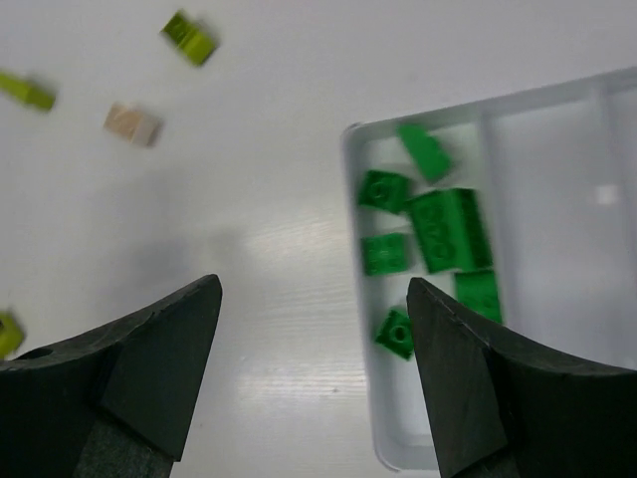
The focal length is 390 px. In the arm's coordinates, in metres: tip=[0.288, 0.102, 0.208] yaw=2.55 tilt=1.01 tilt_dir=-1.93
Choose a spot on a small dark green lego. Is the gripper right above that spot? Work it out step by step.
Small dark green lego: pixel (383, 251)
Spot straight below the gripper: (400, 279)
Gap right in the image ≈ -0.008 m
Gap up in the image ≈ 0.022 m
Image right, in the arm's axes = (cos(yaw), sin(yaw)) = (cos(2.55), sin(2.55)) = (-0.830, 0.558)
Image up, in the arm's axes = (-sin(yaw), cos(yaw)) = (-0.558, -0.830)
Move = gap right × image right + gap up × image up = -0.008 × (-0.830, 0.558) + 0.022 × (-0.558, -0.830) = (-0.006, -0.023) m
Goal = tip + move = (0.288, 0.102) + (-0.006, -0.023) = (0.282, 0.079) m
Length of the move = √((-0.006)² + (-0.023)²) = 0.024 m
Lined up (within 0.02 m)? 0.024 ≥ 0.02, so no
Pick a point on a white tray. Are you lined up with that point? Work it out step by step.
White tray: pixel (549, 153)
Spot straight below the gripper: (400, 279)
Gap right in the image ≈ 0.117 m
Gap up in the image ≈ 0.097 m
Image right, in the arm's axes = (cos(yaw), sin(yaw)) = (cos(2.55), sin(2.55)) = (-0.830, 0.558)
Image up, in the arm's axes = (-sin(yaw), cos(yaw)) = (-0.558, -0.830)
Move = gap right × image right + gap up × image up = 0.117 × (-0.830, 0.558) + 0.097 × (-0.558, -0.830) = (-0.151, -0.015) m
Goal = tip + move = (0.288, 0.102) + (-0.151, -0.015) = (0.137, 0.087) m
Length of the move = √((-0.151)² + (-0.015)²) = 0.152 m
Lined up (within 0.02 m)? 0.152 ≥ 0.02, so no
